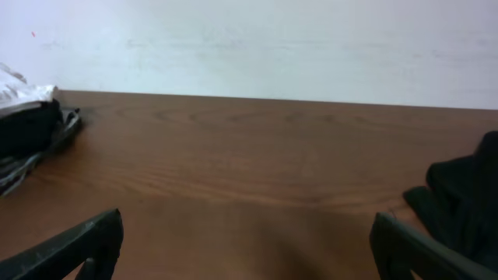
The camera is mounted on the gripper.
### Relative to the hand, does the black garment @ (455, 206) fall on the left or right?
right

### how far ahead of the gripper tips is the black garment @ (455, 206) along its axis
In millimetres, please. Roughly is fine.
235

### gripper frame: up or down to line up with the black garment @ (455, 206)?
down

